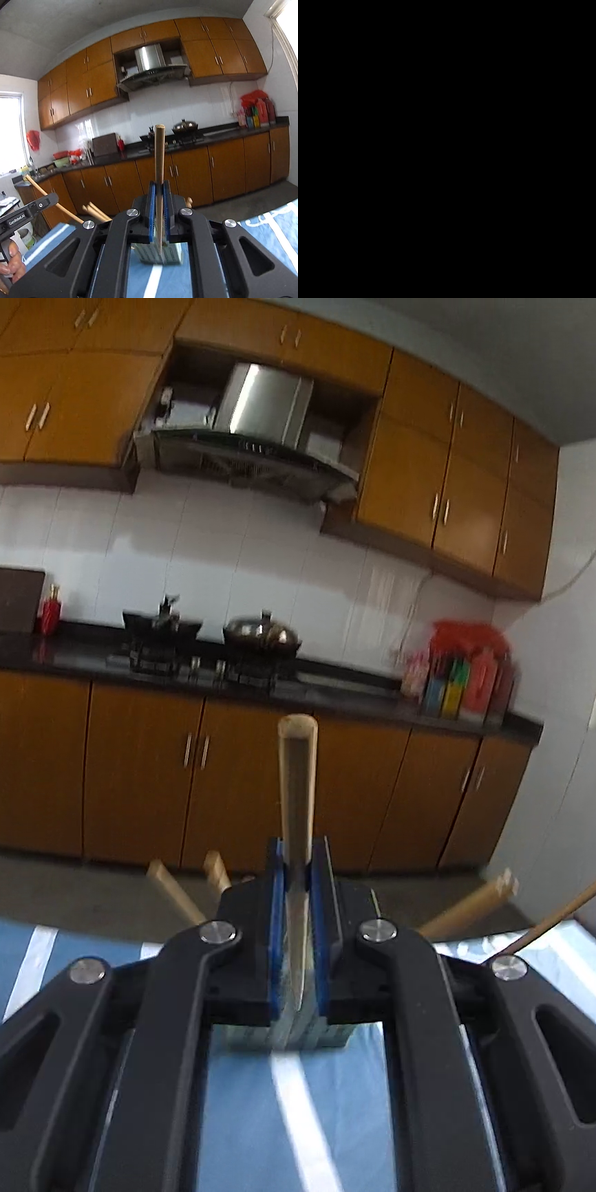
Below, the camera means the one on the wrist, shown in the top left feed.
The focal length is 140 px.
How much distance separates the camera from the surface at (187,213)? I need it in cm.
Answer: Close to 7.5 cm.
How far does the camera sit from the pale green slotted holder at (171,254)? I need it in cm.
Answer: Depth: 28.9 cm.
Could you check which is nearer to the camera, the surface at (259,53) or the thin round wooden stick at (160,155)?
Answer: The closer one is the thin round wooden stick at (160,155).
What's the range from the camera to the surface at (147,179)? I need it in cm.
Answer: It's roughly 148.1 cm from the lens.
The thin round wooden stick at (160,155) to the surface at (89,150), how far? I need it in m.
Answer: It comes to 2.237 m.
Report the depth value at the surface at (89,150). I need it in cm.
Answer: About 212.2 cm.
